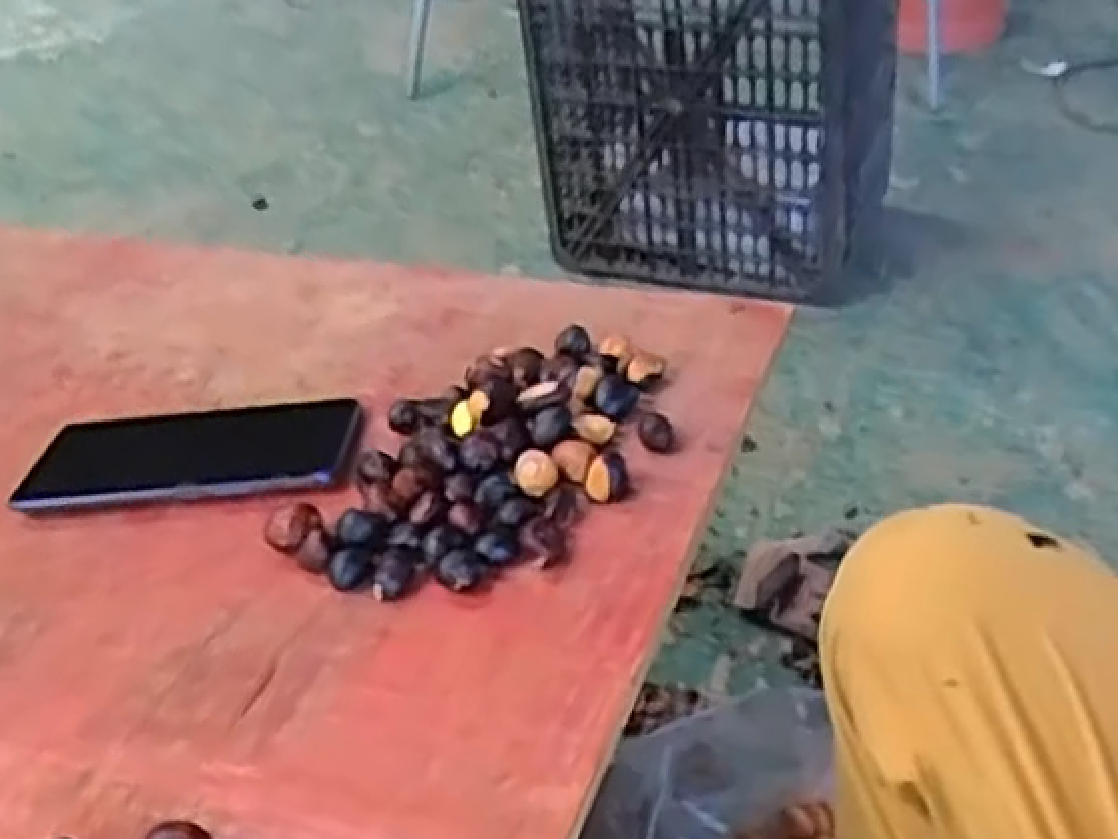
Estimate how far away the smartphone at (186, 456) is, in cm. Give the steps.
Opposite edges: (26, 474), (359, 442)
Actual span across the line of sight ≈ 17.6 cm
Apparent span = √((359 − 26)² + (474 − 442)²) = 335 px
Focal length ≈ 1160 px
Depth = focal length × actual span / apparent span = 1160 × 17.6 / 335 = 60.9 cm
